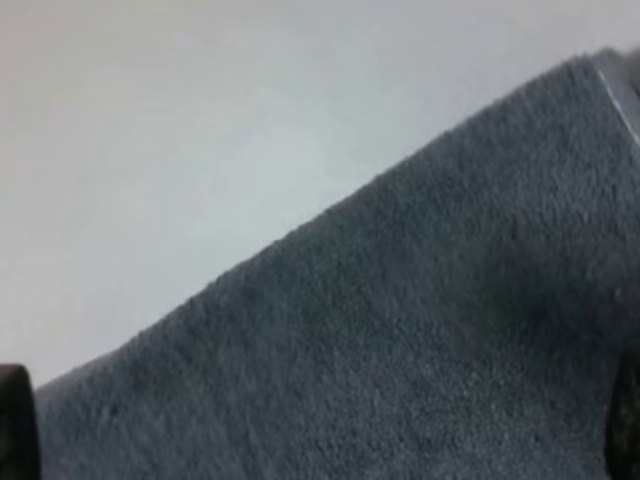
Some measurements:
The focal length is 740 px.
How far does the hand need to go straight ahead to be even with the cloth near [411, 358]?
7.6 centimeters.
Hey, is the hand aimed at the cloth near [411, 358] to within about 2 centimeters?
No.
